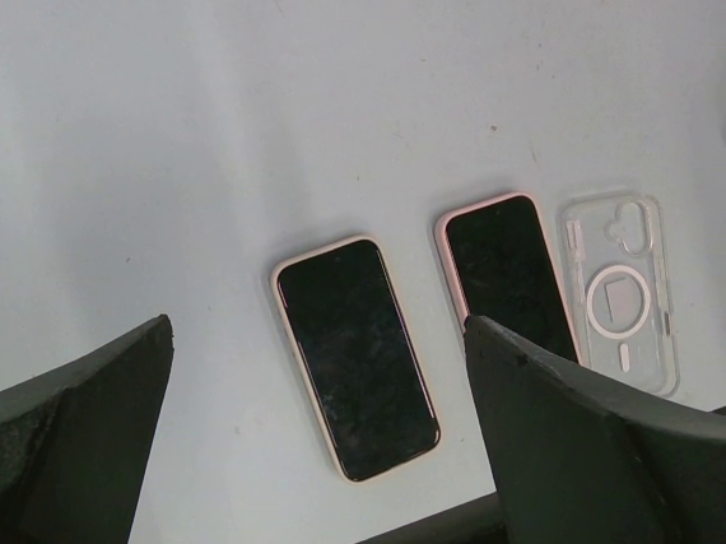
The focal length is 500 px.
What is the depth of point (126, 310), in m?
0.295
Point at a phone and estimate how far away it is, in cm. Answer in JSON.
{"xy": [334, 291], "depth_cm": 31.0}
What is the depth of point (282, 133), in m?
0.314
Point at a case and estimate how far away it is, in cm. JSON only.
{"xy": [612, 232], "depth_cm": 36.2}
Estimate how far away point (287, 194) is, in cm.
31.4
